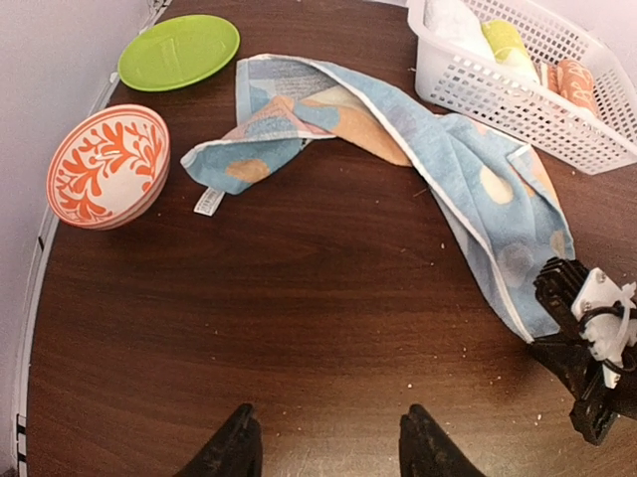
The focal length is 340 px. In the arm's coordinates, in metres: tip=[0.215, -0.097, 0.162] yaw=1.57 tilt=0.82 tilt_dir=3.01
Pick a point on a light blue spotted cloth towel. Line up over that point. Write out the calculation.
Light blue spotted cloth towel: at (490, 183)
Spot straight below the gripper: (300, 395)
Error right in the picture ≈ 0.175 m
Error up in the picture ≈ 0.186 m
Picture right, in the arm's axes = (cos(yaw), sin(yaw)) = (cos(1.57), sin(1.57)) = (0.001, 1.000)
Picture up, in the arm's axes = (-sin(yaw), cos(yaw)) = (-1.000, 0.001)
Move = error right × picture right + error up × picture up = 0.175 × (0.001, 1.000) + 0.186 × (-1.000, 0.001) = (-0.186, 0.175) m
Goal = tip + move = (0.215, -0.097) + (-0.186, 0.175) = (0.029, 0.078) m
Length of the move = √((-0.186)² + 0.175²) = 0.255 m
Already lined up (within 0.02 m)? 0.255 ≥ 0.02, so no
